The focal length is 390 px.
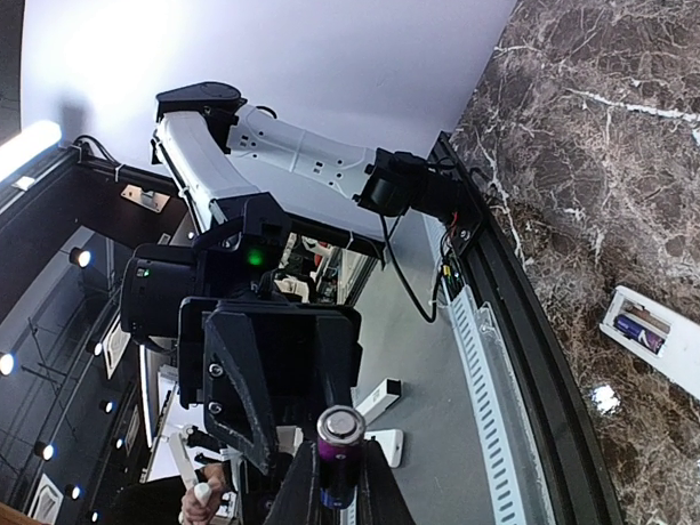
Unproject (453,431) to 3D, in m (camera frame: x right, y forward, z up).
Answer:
(0.116, 0.398, -0.188)

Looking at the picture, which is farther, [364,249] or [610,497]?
[364,249]

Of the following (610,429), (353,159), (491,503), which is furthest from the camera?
(353,159)

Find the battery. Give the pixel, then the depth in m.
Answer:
(340,439), 0.079 m

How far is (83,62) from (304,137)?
1.783 ft

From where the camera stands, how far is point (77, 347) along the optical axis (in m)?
3.675

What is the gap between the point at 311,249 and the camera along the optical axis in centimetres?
135.1

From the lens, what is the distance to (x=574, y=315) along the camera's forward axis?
0.948 ft

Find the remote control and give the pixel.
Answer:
[668, 339]

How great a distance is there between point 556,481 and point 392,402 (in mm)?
339

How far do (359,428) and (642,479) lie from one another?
0.231 meters

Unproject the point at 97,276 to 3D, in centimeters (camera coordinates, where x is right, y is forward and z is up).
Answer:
(-304.2, 405.3, -17.9)

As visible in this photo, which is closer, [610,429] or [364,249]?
[610,429]

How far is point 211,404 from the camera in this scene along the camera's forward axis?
7.01 inches

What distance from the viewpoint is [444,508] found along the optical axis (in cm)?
35.5

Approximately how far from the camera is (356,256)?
1.070 m

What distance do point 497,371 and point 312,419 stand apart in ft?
0.806

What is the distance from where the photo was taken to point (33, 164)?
1.832ft

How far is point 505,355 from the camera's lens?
0.360 meters
